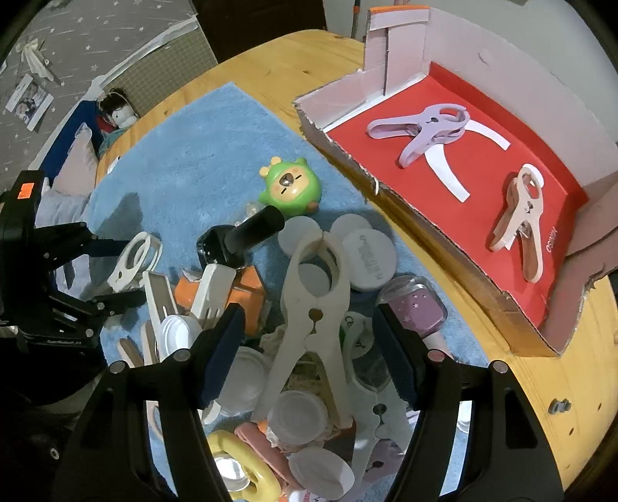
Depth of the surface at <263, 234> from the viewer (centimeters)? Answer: About 13.6 centimeters
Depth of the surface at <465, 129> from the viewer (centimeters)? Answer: About 18.6 centimeters
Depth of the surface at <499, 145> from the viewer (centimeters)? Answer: About 17.7 centimeters
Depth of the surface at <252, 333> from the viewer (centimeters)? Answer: About 14.3 centimeters
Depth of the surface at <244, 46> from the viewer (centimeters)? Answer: About 99.2 centimeters
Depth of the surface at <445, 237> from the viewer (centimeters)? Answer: About 11.3 centimeters
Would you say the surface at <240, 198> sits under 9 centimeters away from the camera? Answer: No
